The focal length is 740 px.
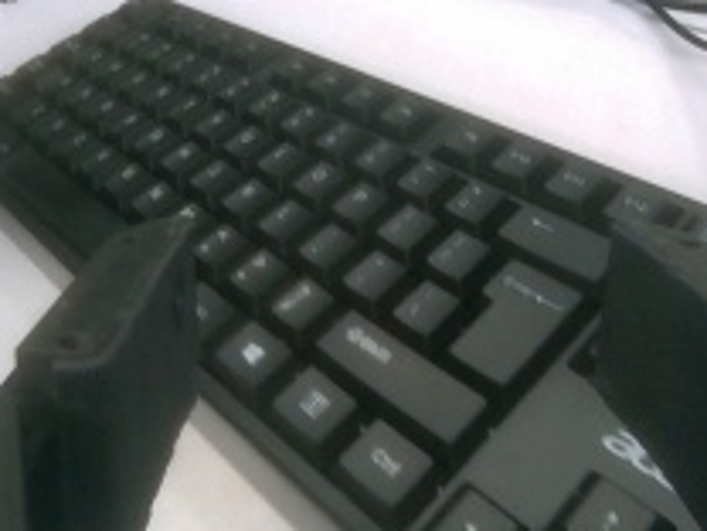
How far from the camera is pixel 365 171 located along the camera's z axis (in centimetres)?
23.7

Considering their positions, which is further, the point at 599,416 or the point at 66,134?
the point at 66,134

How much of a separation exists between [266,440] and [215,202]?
0.301 feet

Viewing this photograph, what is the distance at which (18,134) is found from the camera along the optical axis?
0.302 m

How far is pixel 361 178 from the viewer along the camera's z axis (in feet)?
0.786

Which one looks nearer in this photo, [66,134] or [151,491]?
[151,491]

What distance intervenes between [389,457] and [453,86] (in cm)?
17.5

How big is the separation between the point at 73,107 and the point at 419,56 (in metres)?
0.149

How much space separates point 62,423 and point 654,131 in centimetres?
23.9

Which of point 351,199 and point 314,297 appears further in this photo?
point 351,199

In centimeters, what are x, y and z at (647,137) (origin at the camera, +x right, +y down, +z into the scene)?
(10.1, -4.4, 25.5)

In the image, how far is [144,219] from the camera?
0.244 metres

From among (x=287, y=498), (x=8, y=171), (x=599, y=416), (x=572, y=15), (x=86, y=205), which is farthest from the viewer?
(x=572, y=15)

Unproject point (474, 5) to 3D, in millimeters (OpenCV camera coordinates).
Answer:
(56, -122, 340)

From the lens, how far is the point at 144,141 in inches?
10.70

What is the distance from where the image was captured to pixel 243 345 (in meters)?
0.198

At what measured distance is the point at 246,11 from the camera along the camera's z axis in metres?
0.377

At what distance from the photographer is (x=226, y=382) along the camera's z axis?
19.6 cm

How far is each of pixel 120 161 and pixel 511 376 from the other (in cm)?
16.6

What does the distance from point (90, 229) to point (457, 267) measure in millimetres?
127

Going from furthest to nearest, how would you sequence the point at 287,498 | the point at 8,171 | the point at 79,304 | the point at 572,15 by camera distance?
the point at 572,15
the point at 8,171
the point at 287,498
the point at 79,304

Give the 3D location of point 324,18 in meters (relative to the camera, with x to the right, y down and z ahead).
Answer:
(-0.014, -0.121, 0.356)

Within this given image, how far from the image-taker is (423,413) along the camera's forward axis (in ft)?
0.574
